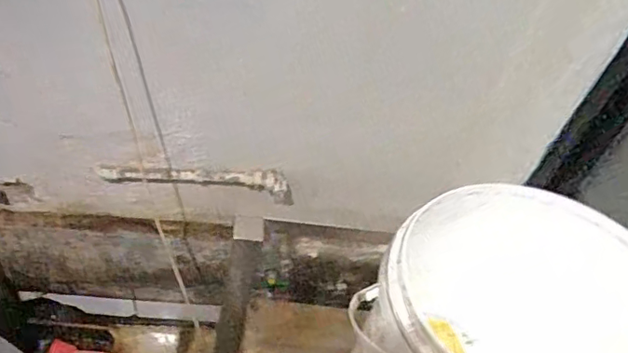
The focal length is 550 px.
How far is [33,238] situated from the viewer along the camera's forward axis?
48.42 inches

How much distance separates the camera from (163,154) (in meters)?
1.152

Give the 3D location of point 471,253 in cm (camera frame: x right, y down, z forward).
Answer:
(20.7, 10.8, 80.0)

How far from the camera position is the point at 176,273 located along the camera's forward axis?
137.4cm

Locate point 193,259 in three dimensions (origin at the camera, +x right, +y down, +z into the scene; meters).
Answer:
(-0.299, 0.205, 1.332)

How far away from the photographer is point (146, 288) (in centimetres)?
143.5

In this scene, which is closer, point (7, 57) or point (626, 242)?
point (626, 242)

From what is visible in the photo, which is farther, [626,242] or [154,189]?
[154,189]

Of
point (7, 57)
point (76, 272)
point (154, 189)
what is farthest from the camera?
point (76, 272)

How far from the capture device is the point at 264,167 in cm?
121.4

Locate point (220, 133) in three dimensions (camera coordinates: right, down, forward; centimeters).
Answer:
(-19.8, -8.9, 115.7)

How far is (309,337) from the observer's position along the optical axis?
905mm

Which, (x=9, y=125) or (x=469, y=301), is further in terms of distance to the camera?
(x=9, y=125)

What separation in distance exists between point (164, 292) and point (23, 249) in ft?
1.289

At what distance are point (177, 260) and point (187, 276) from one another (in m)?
0.066

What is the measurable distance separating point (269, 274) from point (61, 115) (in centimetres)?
63.2

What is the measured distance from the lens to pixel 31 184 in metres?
1.173

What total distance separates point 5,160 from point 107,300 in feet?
1.696

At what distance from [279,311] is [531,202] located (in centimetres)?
40.0

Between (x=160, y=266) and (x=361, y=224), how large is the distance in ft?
1.681

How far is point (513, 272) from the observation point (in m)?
0.776

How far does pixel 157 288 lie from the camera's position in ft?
4.711

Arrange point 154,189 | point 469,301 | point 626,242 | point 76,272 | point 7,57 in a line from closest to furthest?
point 626,242, point 469,301, point 7,57, point 154,189, point 76,272
